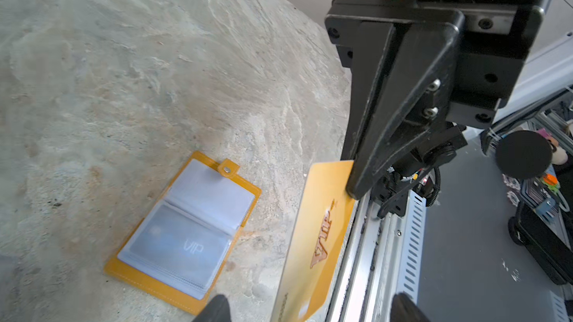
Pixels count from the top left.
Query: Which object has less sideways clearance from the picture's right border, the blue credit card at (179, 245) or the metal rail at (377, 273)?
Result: The metal rail
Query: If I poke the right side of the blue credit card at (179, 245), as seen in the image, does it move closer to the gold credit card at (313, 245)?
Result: No
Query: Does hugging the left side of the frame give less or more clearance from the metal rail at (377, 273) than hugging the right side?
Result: More
